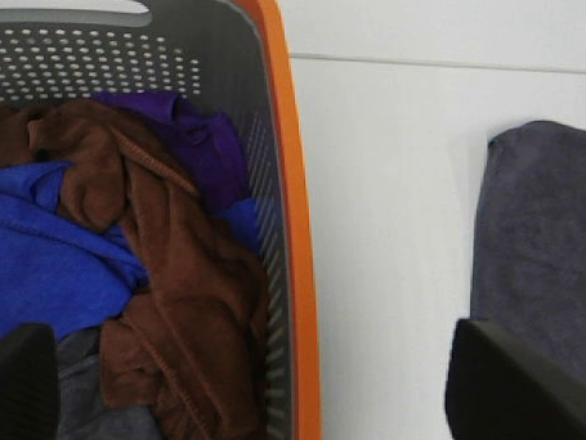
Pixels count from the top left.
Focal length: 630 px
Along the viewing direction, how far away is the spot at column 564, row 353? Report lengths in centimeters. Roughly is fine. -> 49 cm.
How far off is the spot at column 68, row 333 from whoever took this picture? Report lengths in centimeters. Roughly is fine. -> 40 cm.
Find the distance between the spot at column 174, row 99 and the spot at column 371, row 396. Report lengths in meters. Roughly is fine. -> 0.26 m.
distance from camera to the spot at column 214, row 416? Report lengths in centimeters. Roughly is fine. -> 38 cm.
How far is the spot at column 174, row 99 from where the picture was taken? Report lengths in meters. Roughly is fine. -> 0.45 m.
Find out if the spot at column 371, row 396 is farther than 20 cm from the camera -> Yep.
